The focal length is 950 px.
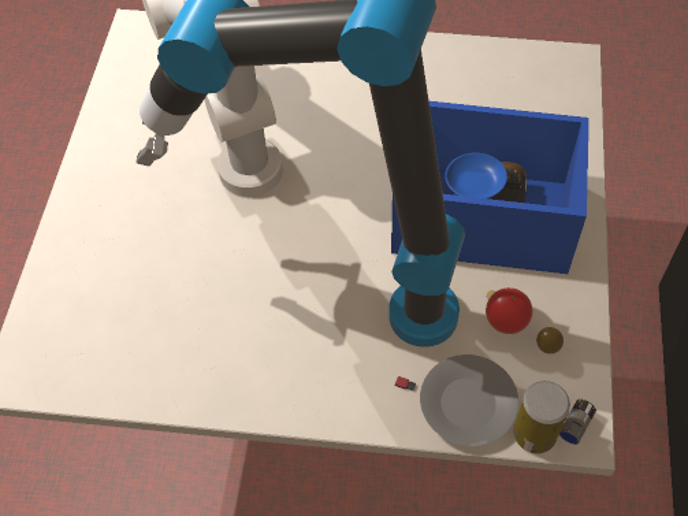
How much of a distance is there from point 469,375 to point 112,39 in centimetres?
100.1

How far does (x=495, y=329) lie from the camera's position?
150.0cm

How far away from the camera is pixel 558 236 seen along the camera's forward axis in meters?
1.492

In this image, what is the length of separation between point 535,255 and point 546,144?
0.646 ft

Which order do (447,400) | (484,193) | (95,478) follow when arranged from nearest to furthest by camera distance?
(447,400)
(484,193)
(95,478)

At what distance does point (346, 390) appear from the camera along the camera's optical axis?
1.480 metres

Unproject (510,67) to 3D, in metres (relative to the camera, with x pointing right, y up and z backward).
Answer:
(0.326, 0.371, -1.836)

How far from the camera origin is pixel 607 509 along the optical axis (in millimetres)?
2264

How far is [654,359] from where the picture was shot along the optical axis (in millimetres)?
2473

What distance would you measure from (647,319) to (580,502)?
21.97 inches

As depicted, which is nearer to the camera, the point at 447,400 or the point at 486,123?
the point at 447,400

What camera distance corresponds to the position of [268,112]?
5.069ft

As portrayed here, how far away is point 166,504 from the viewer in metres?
2.310

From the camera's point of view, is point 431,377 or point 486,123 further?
point 486,123

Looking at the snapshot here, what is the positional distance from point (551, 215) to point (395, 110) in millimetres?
453

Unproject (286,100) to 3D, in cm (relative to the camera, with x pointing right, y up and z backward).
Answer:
(-10.9, 29.9, -180.6)

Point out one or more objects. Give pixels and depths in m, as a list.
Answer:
- bowl [476, 175]: 1.587 m
- plate [469, 400]: 1.460 m
- ball [550, 340]: 1.470 m
- can [540, 416]: 1.316 m

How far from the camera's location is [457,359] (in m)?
1.482
